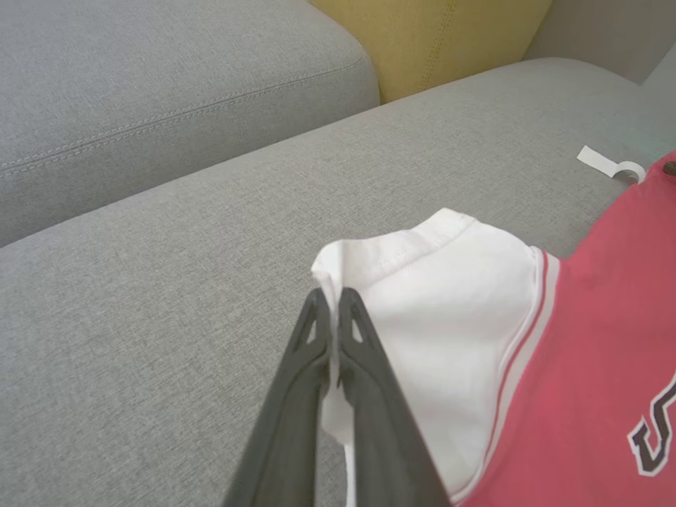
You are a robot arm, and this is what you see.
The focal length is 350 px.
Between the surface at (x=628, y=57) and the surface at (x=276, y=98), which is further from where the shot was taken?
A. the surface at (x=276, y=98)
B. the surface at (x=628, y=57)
B

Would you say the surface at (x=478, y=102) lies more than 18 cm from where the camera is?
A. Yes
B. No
A

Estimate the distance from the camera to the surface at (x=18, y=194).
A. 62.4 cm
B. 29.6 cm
B

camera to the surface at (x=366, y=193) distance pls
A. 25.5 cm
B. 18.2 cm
A

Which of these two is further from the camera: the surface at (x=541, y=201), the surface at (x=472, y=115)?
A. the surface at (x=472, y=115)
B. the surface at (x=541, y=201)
A

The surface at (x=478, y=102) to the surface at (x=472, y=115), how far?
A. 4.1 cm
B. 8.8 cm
A

